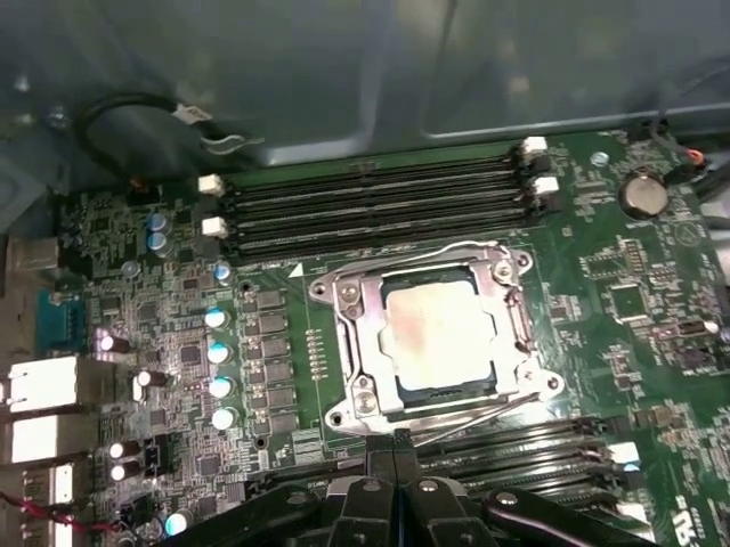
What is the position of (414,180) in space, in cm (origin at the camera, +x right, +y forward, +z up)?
(2.5, 21.5, 4.6)

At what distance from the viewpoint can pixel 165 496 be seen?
0.178m

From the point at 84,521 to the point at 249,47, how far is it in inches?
7.18

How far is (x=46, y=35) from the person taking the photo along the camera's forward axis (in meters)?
0.131

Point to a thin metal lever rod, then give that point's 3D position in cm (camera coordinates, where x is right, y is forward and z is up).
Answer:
(478, 421), at (4.8, 18.8, -6.0)

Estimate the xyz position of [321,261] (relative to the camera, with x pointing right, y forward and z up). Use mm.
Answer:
(-19, 205, 8)

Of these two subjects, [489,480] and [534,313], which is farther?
[534,313]

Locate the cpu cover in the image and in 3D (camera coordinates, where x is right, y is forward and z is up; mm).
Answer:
[363, 342], at (0, 191, -27)

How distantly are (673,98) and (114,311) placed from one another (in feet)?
0.903

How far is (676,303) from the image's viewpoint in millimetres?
207

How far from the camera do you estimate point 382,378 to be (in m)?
0.187

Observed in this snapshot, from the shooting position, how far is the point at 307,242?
205mm

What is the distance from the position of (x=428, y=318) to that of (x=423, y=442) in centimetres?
5.1

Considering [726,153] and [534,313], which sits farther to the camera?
[726,153]

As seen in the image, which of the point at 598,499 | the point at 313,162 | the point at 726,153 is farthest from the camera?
the point at 726,153

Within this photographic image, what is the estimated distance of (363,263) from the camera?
0.203 meters

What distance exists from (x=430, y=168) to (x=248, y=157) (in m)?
0.086

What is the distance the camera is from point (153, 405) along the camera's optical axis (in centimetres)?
18.6

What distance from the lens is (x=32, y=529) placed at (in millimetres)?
160
